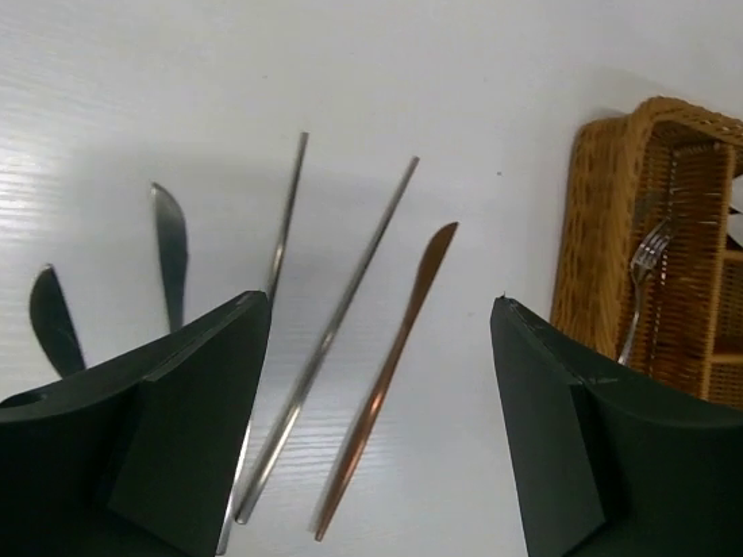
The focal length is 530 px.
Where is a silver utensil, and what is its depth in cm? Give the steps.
Location: (287, 418)
Edge pixels: (238, 520), (414, 157)
Span in pixels = √((414 − 238)² + (520 − 157)²) = 403 px
Real span ≈ 23.1 cm
Distance from the camera = focal length × real span ÷ span in pixels = 530 × 23.1 ÷ 403 = 30.4 cm
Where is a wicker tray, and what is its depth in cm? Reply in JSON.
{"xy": [669, 154], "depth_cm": 44.9}
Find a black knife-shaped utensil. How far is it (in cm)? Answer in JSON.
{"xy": [50, 315], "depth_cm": 23.8}
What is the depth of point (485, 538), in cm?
38.6
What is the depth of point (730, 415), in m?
0.066
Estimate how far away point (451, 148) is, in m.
0.344
